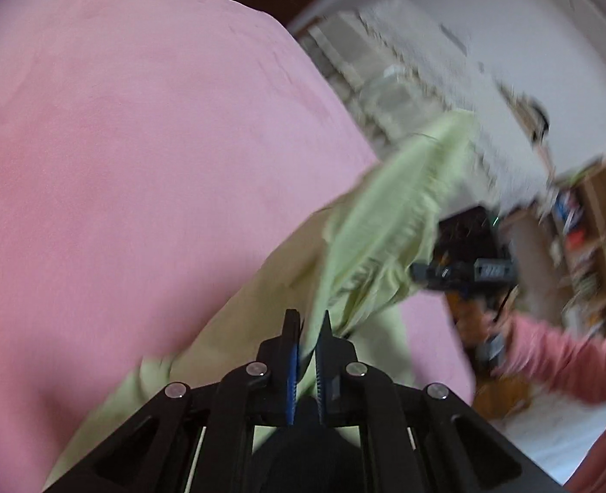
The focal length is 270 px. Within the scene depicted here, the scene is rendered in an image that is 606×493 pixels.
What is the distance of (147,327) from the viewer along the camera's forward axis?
0.674 ft

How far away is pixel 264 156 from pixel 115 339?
1.209ft

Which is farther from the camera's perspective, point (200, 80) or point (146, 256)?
point (200, 80)

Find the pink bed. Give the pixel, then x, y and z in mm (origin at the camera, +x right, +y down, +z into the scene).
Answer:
(142, 166), at (-192, -96, 268)

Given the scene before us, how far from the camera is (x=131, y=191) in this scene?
248mm

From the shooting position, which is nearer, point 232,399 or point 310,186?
point 232,399

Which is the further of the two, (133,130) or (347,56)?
(347,56)

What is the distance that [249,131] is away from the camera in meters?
0.445

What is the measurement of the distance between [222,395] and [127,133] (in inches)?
13.42

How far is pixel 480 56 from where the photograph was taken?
1.159 meters

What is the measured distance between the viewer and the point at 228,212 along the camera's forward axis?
0.336m

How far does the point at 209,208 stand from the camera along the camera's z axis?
0.317 m

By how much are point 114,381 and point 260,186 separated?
1.078ft

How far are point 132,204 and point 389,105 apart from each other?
5.566ft

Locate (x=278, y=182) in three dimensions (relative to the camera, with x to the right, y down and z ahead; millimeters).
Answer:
(-42, -107, 439)

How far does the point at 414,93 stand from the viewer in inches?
55.29

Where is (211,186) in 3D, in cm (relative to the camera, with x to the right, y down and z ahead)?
(-12.1, -8.0, 33.3)

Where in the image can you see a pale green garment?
(384, 231)

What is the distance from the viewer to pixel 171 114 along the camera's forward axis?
33.0 cm
